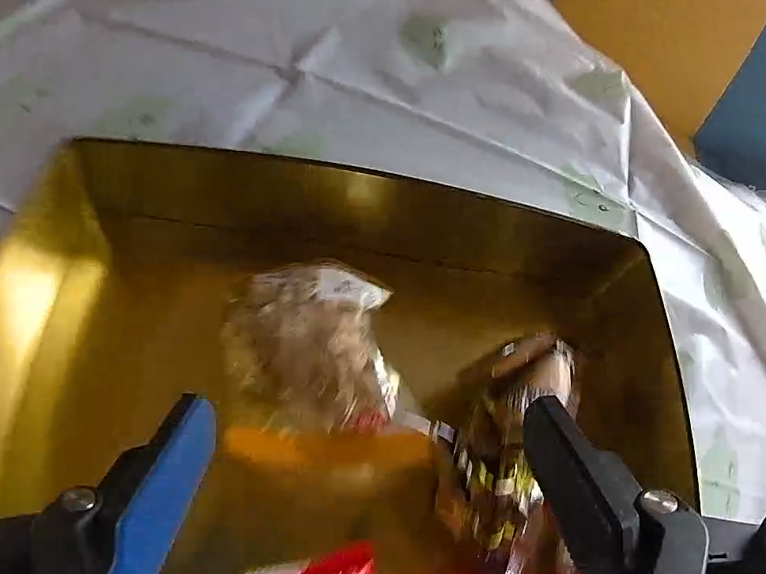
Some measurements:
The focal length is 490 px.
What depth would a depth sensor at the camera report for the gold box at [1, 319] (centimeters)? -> Approx. 14.9 centimetres
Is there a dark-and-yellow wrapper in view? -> Yes
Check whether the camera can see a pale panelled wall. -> No
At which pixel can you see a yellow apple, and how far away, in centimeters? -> Not found
